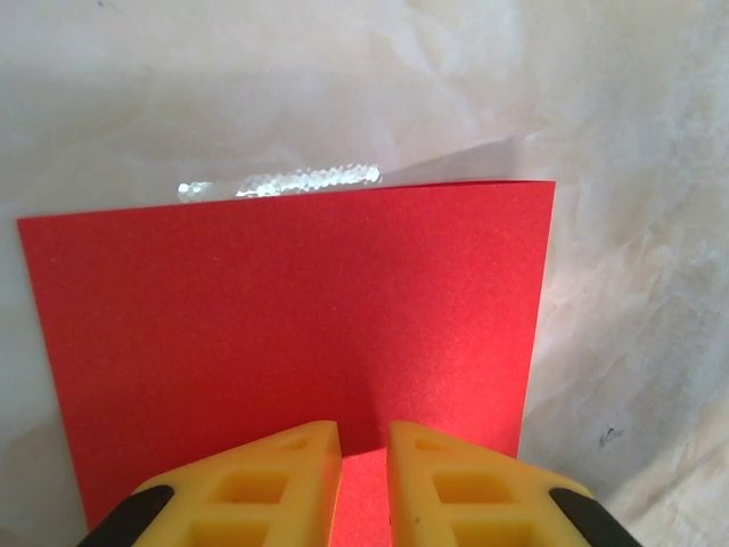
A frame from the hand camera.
How much distance lies between the spot at pixel 305,271 and the red panel near 285,331, point to point in metres?
The 3D distance between the spot at pixel 305,271 and the red panel near 285,331 comes to 0.011 metres.
Can you estimate how far the spot at pixel 428,457 is from the spot at pixel 229,446 in metres?
The vector from the spot at pixel 229,446 to the spot at pixel 428,457 has a length of 0.036 metres.
what's the real distance the spot at pixel 313,228 to the spot at pixel 698,65
I need it in metres.
From the spot at pixel 313,228 to the spot at pixel 698,65 it is 0.137 metres.
Could you work out the distance between the spot at pixel 179,409 and the spot at pixel 652,67 in metres?
The distance separating the spot at pixel 179,409 and the spot at pixel 652,67 is roughly 0.145 metres.
Work out how far the red panel near 285,331 is from the camera's viewpoint. I need it in metres.
In camera coordinates, the red panel near 285,331 has a depth of 0.080 metres.
Compared with the spot at pixel 698,65, is the spot at pixel 305,271 farther from the camera?
No
